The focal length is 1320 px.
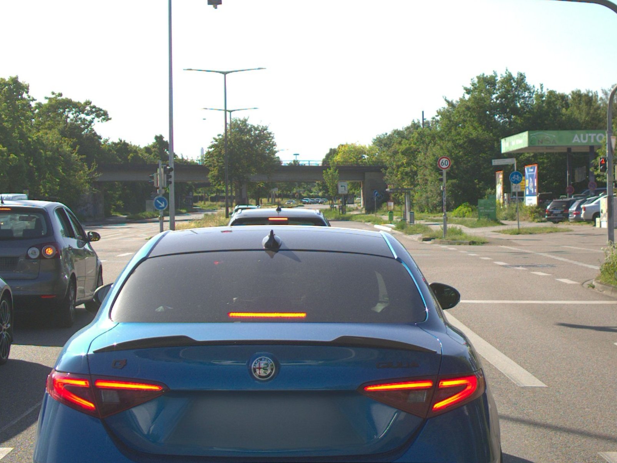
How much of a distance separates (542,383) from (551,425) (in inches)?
89.9

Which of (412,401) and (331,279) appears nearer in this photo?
(412,401)

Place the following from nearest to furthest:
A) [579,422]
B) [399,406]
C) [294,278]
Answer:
1. [399,406]
2. [294,278]
3. [579,422]

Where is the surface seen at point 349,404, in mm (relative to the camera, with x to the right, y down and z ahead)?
(142, 594, 4564)

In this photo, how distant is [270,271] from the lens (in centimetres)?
504

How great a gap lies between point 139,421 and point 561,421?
5538mm

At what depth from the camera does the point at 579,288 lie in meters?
24.5

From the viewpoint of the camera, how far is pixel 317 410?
4.66 m

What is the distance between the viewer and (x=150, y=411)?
15.3ft

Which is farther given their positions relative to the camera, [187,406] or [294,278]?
[294,278]

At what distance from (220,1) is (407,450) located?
20.5 metres

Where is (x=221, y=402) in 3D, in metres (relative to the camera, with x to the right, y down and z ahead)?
(-0.29, 0.56, 4.36)

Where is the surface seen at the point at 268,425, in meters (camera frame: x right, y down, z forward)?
(-0.14, 0.67, 4.59)

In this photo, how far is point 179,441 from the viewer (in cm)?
459

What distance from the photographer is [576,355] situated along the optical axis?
548 inches

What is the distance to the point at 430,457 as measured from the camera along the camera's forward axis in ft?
15.1

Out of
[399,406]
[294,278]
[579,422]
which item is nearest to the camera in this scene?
[399,406]

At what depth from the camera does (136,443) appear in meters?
4.61

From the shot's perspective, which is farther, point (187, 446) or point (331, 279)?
point (331, 279)

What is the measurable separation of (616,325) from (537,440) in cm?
904

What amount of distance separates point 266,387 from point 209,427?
27 centimetres

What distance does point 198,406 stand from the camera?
15.1 ft

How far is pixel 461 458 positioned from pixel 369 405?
0.39 metres
